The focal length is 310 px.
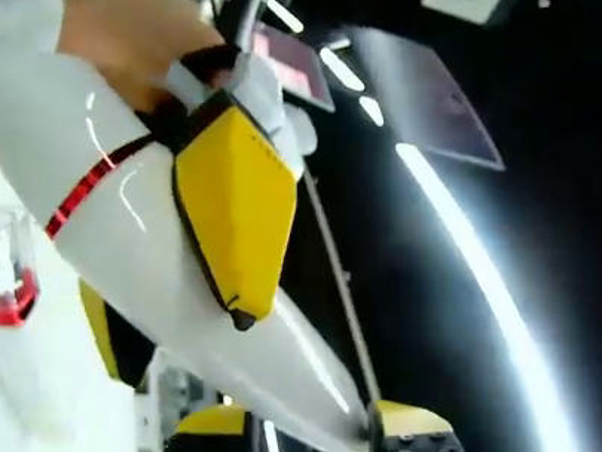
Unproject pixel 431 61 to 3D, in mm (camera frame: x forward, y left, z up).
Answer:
(942, -444, 596)

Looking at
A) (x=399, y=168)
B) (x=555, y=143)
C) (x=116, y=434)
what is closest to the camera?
(x=116, y=434)

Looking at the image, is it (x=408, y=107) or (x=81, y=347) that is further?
(x=408, y=107)

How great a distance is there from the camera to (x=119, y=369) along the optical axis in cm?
7.4

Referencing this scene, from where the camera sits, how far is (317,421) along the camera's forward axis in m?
0.078

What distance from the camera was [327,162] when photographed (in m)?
4.323

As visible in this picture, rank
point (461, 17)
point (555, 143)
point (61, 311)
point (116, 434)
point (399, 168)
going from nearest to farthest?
point (61, 311), point (116, 434), point (555, 143), point (461, 17), point (399, 168)

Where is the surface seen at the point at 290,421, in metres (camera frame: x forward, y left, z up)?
(0.075, 0.003, -0.053)

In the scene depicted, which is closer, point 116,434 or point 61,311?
point 61,311

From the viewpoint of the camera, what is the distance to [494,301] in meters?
1.575

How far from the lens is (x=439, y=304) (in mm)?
2362

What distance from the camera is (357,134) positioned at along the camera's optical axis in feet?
12.496

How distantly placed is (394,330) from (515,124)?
6.869 feet

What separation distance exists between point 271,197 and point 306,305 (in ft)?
13.718

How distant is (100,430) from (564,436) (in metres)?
1.928

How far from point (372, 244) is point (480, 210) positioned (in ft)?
4.305

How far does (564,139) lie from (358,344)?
2459mm

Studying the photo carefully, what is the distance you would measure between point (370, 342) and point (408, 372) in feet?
1.895

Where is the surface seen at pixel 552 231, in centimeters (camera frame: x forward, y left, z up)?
(161.2, -165.0, 2.9)

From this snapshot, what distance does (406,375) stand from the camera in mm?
2454

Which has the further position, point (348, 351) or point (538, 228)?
point (348, 351)

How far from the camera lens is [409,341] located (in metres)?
2.541

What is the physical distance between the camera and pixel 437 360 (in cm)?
221.9
